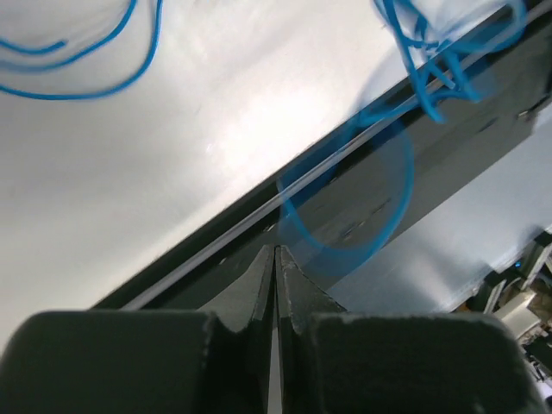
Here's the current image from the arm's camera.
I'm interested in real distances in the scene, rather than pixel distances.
distance from the spot at [507, 254] to the spot at [17, 208]: 71.1 centimeters
camera proximity the spot at [224, 127] vs the spot at [62, 167]: the spot at [62, 167]
camera-to-spot at [185, 53] distance: 13.4 centimeters
the spot at [507, 254] distance from lens: 61.1 centimeters
